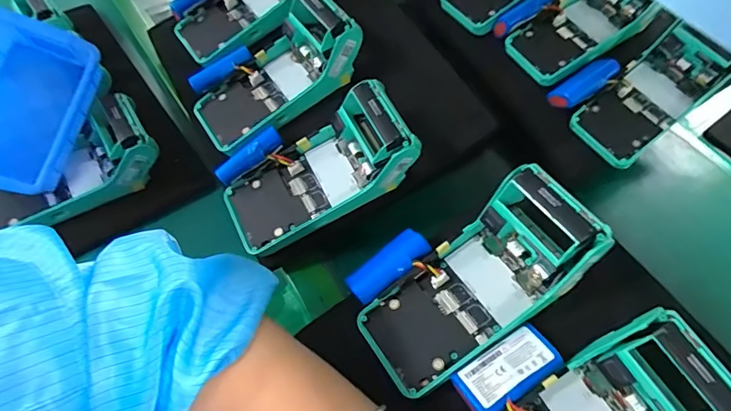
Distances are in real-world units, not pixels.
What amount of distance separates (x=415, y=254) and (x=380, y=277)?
3.1 cm

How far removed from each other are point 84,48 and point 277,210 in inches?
8.57

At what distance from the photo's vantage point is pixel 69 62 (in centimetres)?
43.2

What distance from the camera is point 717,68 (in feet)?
1.50

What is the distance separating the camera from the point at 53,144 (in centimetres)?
39.3

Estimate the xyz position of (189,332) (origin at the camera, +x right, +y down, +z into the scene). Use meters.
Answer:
(-0.086, 0.062, 0.229)

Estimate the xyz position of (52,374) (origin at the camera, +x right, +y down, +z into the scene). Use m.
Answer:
(-0.135, 0.073, 0.203)

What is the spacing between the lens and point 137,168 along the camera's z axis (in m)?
0.43

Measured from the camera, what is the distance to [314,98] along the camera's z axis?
0.45 m

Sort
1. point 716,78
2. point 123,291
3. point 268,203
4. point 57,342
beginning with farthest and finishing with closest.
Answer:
1. point 716,78
2. point 268,203
3. point 123,291
4. point 57,342

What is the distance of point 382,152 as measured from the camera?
14.43 inches

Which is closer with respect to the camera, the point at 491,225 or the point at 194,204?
the point at 491,225

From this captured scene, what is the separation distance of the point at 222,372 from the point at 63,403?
6.9cm

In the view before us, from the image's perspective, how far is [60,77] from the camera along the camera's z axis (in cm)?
44.1

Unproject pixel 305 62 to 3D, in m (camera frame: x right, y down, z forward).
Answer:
(-0.060, -0.141, 0.462)

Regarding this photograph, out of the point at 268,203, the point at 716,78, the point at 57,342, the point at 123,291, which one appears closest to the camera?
the point at 57,342

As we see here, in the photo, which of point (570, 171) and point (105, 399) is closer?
point (105, 399)

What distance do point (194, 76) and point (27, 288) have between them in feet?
0.94

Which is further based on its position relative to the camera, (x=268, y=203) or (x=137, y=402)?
(x=268, y=203)

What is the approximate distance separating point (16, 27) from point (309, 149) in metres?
0.27

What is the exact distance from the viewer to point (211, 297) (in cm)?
24.9

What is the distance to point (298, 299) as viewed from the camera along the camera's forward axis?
433 millimetres

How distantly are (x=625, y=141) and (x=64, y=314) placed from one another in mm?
487
